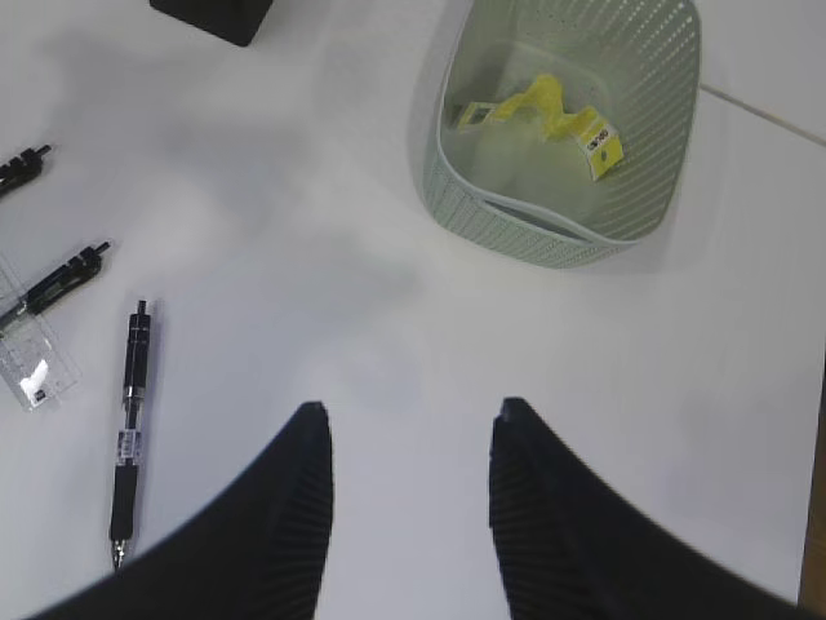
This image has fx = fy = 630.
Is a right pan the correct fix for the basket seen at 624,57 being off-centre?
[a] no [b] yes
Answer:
[b]
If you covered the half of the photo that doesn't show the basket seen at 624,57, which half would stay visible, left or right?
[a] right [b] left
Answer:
[a]
